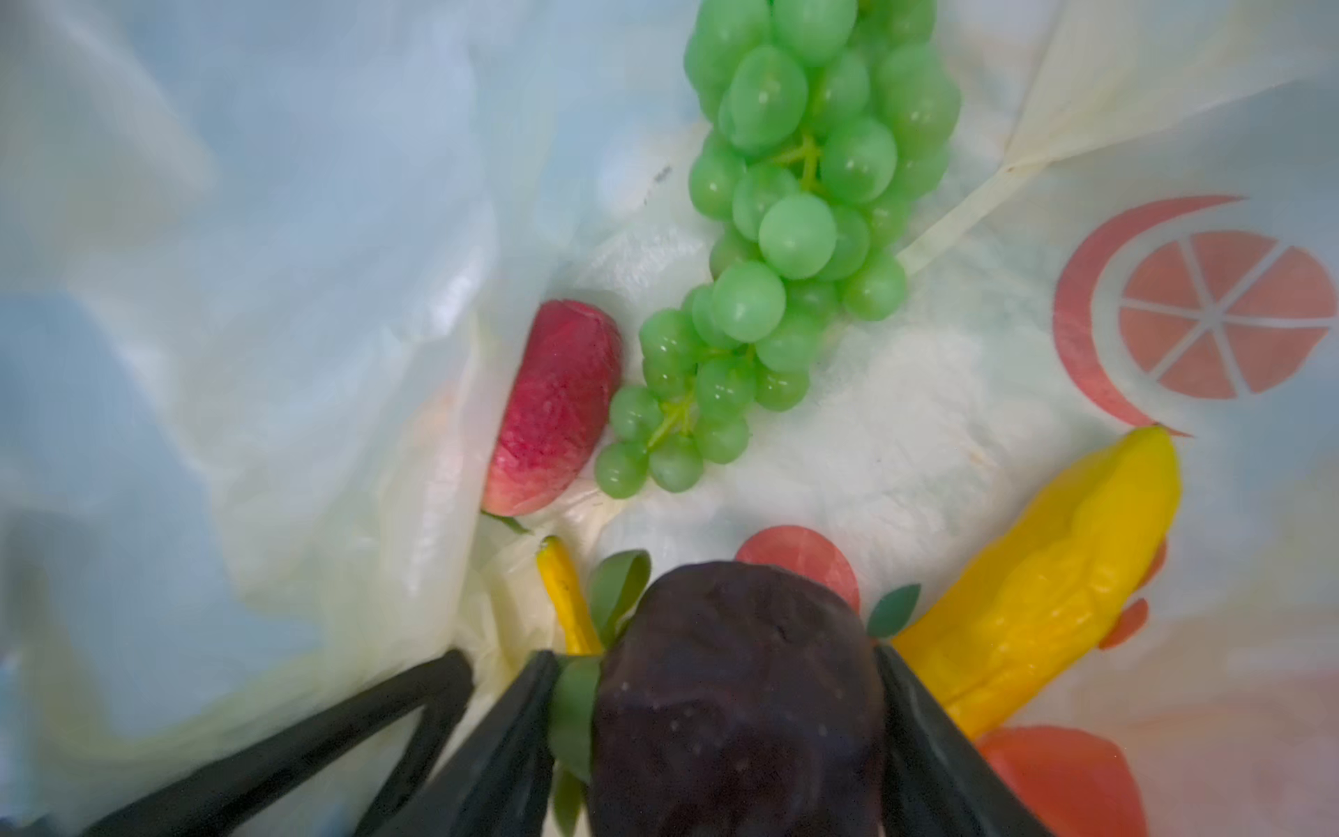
In standard image coordinates, where y grows downward, which of the reddish fruit at (569, 376) or the dark brown fruit at (741, 692) has the larger y value? the dark brown fruit
In a nearest-first ordering of the reddish fruit at (569, 376) and the dark brown fruit at (741, 692) by distance from the camera, would placing the dark brown fruit at (741, 692) first be wrong or correct? correct
If this image loads line by line from the top down, which of the reddish fruit at (569, 376) or the dark brown fruit at (741, 692) appears on screen first? the reddish fruit
If the camera focused exactly on the reddish fruit at (569, 376), would the dark brown fruit at (741, 692) be blurred because it lies behind the focus or in front of the focus? in front of the focus
